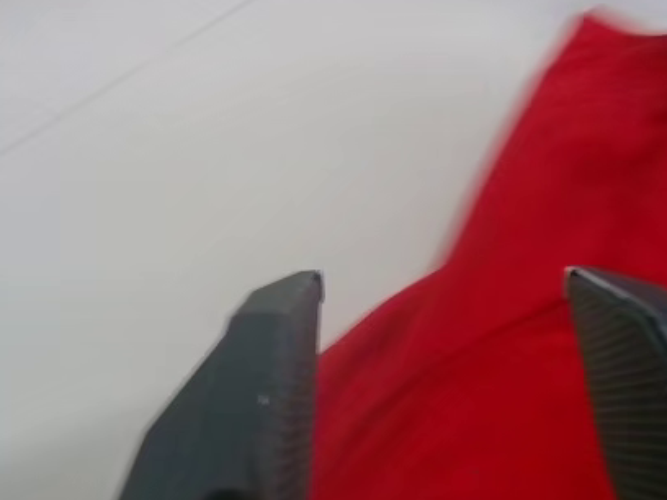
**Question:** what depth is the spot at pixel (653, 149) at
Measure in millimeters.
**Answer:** It's 306 mm away.

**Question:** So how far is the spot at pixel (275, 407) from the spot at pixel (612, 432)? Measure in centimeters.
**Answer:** roughly 4 cm

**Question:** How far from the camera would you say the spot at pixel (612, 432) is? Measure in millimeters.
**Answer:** Roughly 81 mm from the viewpoint.

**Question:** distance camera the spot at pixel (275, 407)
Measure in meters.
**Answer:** Maybe 0.07 m.

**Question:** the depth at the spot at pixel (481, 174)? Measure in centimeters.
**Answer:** About 30 cm from the camera.

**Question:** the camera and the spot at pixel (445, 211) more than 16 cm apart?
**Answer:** yes

